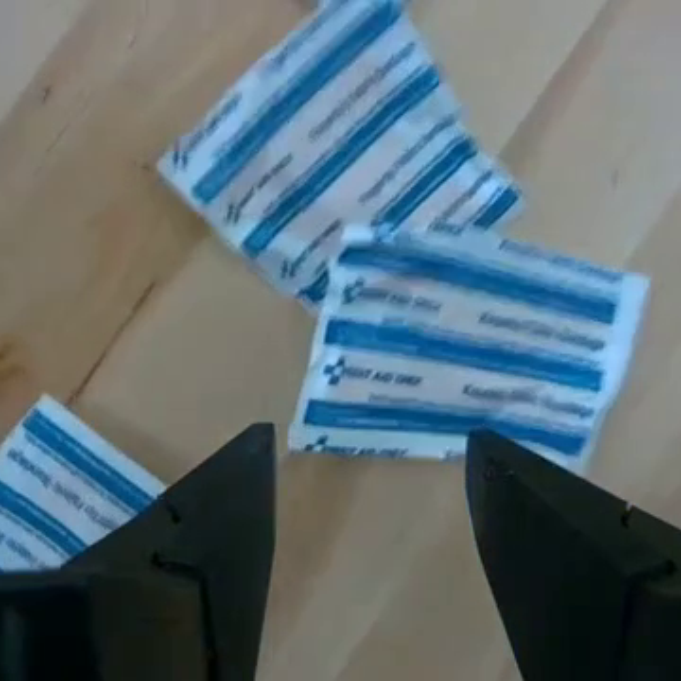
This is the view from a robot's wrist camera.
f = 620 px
Question: Which word wrongly describes where the blue-striped packet located at (331, 144) is relative to the white packet located at (475, 331), right or left?
Answer: Right.

Question: If the robot visits the blue-striped packet located at (331, 144) first and then the white packet located at (475, 331), which way does it travel between them, right or left?
Answer: Right.

